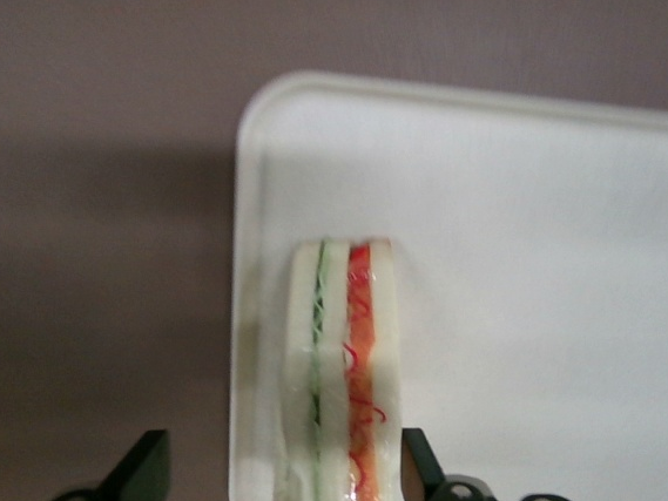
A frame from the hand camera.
### camera to point [356, 465] distance pls
0.176 m or so.

### camera to point [629, 5] distance pls
0.206 m or so.

### camera to point [55, 472] distance pls
0.274 m or so.

### camera to point [227, 372] distance pls
0.256 m or so.

### camera to point [631, 404] distance pls
0.256 m or so.

### camera to point [555, 139] distance pls
0.220 m or so.

### how far away is point [256, 284] from the camera in this shot
Its depth is about 0.238 m.

### Estimate the distance that separates point [631, 404] and point [555, 139].
Close to 0.163 m.

